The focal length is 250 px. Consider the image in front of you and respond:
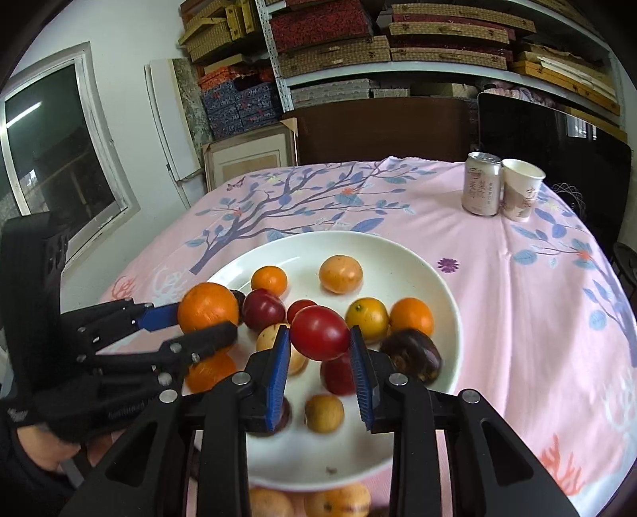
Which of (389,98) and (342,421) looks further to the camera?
(389,98)

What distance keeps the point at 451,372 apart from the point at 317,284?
0.16 m

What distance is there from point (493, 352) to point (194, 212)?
60.7cm

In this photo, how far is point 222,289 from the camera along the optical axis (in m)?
0.18

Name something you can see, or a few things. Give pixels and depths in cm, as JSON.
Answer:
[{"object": "can", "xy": [482, 185], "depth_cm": 28.4}, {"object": "tomato", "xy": [321, 332], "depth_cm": 11.2}]

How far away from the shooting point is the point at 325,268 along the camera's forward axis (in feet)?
0.79

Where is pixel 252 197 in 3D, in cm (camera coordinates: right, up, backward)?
(-15.0, 16.2, -51.1)

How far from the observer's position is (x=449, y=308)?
17.4cm

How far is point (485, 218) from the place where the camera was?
0.31 m

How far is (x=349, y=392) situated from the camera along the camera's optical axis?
15.2 centimetres

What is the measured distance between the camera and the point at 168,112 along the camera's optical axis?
100.9cm

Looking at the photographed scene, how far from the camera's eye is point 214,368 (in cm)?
16.4

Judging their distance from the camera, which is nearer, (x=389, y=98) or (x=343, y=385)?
(x=343, y=385)

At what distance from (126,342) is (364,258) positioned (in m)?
0.33

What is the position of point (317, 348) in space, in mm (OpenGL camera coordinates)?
(-1, -36, -111)

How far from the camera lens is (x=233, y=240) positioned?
1.264 feet

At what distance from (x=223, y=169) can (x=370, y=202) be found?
1.21 m

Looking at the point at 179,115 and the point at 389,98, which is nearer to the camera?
the point at 389,98
